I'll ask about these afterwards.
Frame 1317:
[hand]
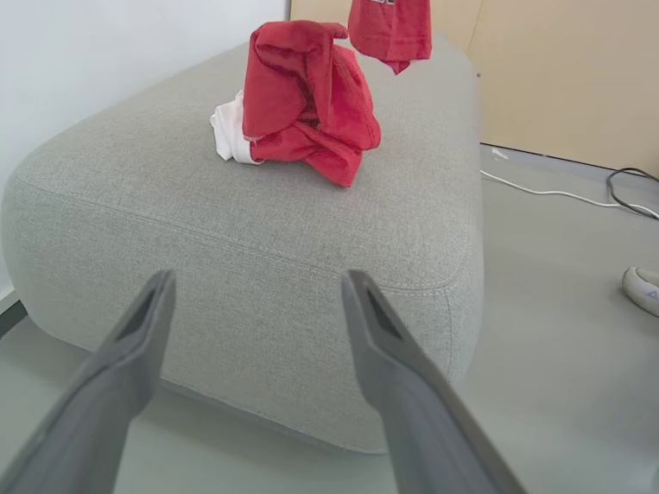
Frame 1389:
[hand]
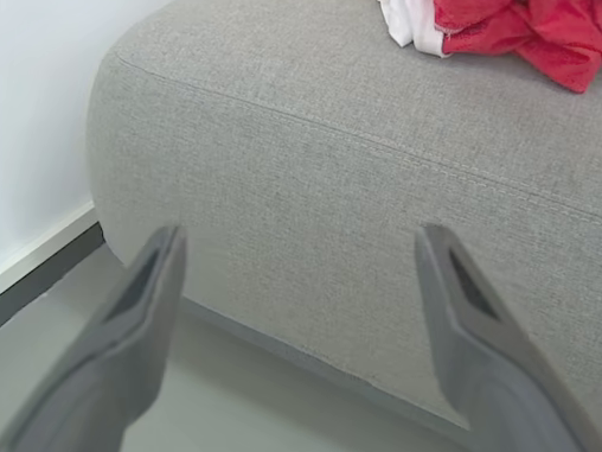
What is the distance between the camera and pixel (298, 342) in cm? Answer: 49.2 centimetres.
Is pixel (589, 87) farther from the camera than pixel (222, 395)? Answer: No.
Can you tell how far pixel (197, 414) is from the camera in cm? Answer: 57.5 centimetres.
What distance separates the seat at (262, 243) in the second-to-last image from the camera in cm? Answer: 39.0 centimetres.
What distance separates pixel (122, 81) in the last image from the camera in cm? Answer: 46.5 centimetres.
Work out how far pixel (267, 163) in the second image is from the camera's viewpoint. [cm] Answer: 42.3 centimetres.
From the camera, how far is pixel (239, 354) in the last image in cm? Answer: 62.8 centimetres.
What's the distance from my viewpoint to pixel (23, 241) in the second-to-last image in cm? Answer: 41.5 centimetres.
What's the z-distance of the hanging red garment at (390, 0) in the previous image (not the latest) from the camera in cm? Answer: 29.1 centimetres.
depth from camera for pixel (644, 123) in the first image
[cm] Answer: 129.5 centimetres.
